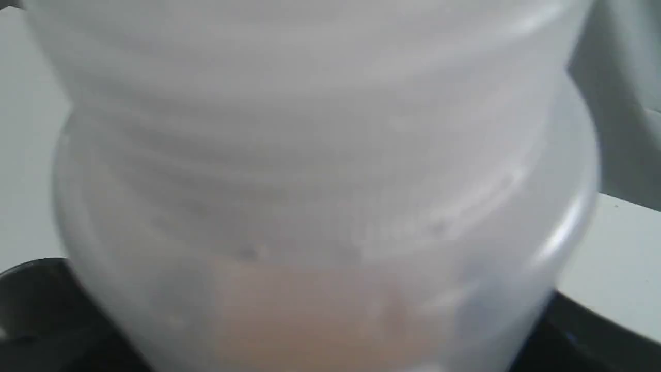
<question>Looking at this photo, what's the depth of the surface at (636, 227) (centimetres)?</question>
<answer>About 46.7 cm</answer>
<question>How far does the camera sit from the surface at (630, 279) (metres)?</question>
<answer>About 0.422 m</answer>
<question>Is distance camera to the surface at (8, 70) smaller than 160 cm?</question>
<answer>Yes</answer>
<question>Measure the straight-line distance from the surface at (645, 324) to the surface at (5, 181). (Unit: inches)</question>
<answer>About 25.3 in</answer>
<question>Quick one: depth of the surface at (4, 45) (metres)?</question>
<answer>About 0.706 m</answer>
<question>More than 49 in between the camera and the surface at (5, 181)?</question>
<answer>No</answer>
